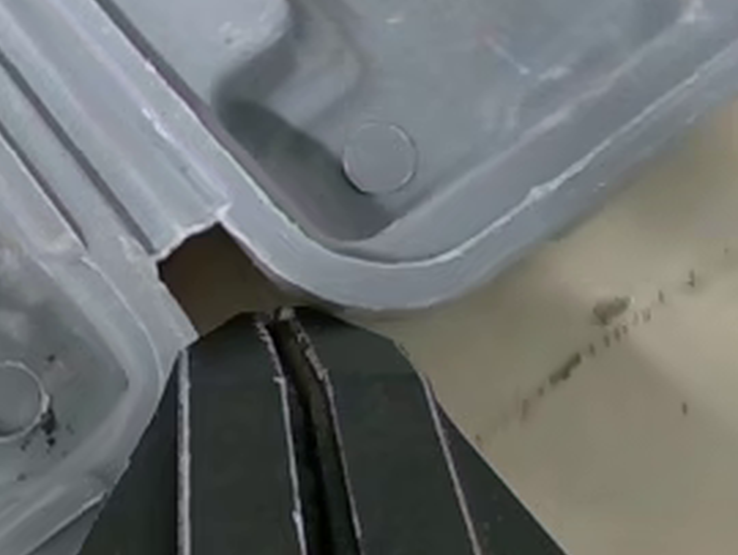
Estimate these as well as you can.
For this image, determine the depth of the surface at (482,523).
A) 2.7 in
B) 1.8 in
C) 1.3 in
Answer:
A
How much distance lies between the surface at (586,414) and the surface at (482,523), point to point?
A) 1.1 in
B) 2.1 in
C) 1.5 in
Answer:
B
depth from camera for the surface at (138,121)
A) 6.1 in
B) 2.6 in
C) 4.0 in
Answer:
C
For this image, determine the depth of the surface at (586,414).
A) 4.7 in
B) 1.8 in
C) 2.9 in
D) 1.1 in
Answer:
A
